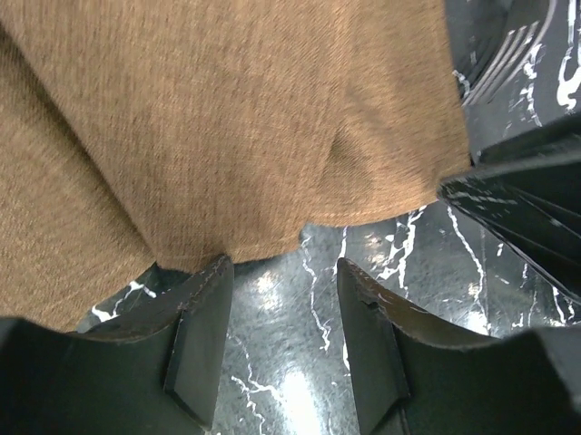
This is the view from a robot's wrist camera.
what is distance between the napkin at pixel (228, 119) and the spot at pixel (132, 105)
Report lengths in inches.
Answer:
1.3 inches
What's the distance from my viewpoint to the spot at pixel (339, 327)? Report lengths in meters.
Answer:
0.122 meters
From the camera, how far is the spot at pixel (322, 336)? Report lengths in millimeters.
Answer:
194 millimeters
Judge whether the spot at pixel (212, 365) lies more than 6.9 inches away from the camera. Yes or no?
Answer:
no
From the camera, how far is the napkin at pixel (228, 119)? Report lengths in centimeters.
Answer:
13.5 centimeters
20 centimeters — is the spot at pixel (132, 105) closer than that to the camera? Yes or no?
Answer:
yes
